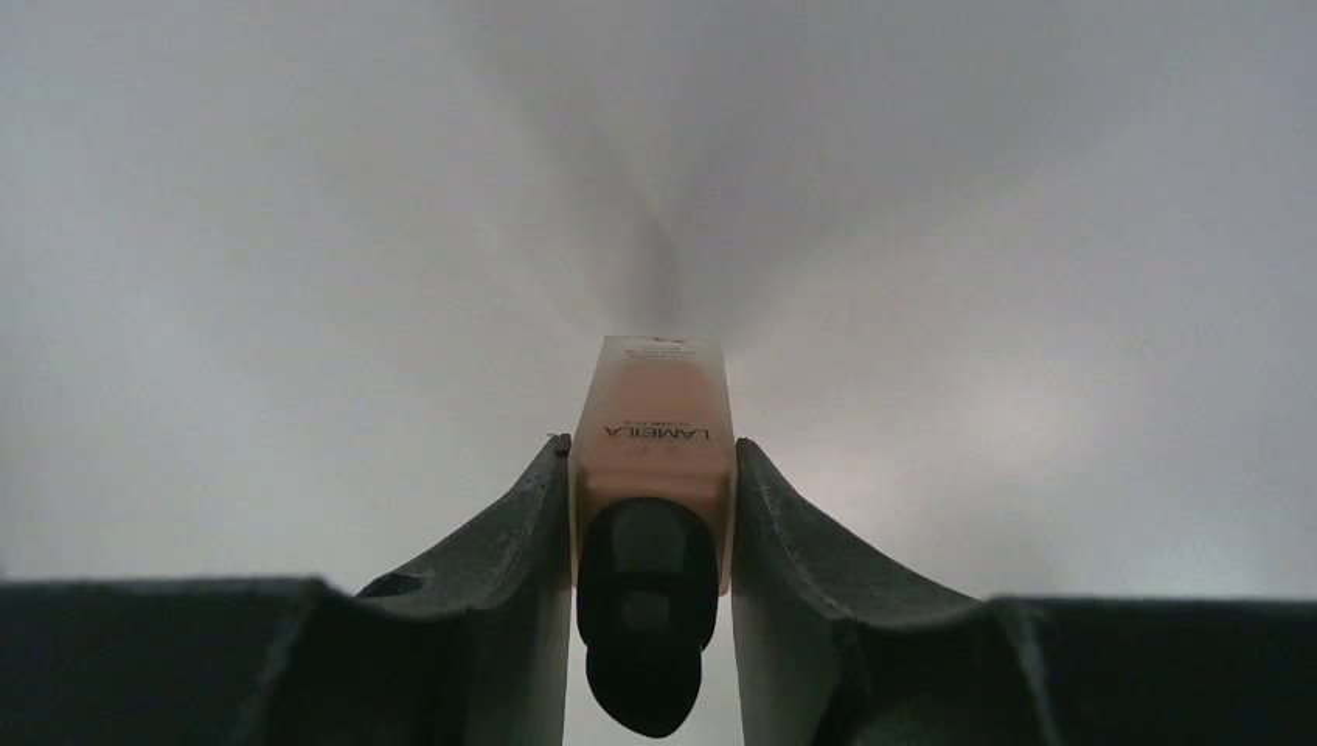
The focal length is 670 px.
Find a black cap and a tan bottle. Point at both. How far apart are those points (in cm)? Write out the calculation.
Black cap: pixel (646, 575), depth ~ 10.8 cm
Tan bottle: pixel (651, 465), depth ~ 12.1 cm
Difference across the image ~ 1.6 cm
Depth difference = 12.1 - 10.8 = 1.3 cm
Distance = sqrt(difference across the image**2 + depth difference**2) = sqrt(1.6**2 + 1.3**2) = 2.1 cm
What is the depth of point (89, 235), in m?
0.247
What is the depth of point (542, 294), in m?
0.211
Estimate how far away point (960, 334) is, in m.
0.184
